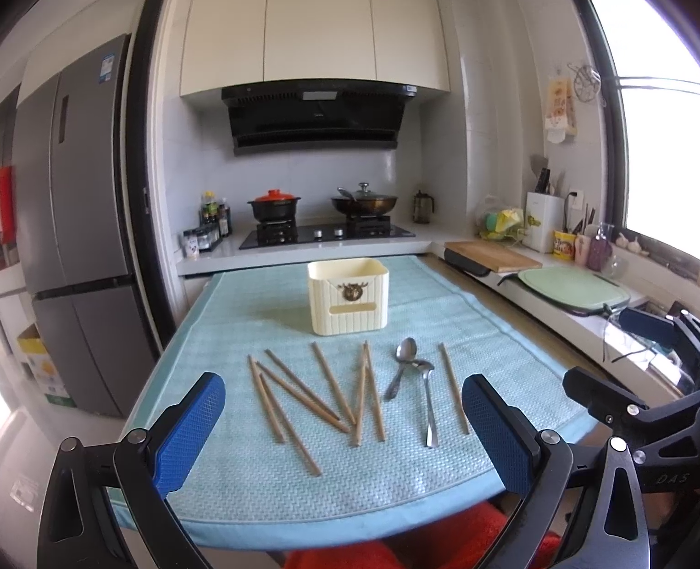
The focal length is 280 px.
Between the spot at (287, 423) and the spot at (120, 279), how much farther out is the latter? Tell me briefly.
49.6cm more distance.
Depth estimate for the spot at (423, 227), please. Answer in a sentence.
It's about 143.5cm away.
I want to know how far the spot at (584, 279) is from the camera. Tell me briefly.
Looks like 66.7cm.
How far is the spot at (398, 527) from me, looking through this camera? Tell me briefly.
Somewhere near 22.1cm.
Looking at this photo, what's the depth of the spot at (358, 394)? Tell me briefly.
About 41.5cm from the camera.
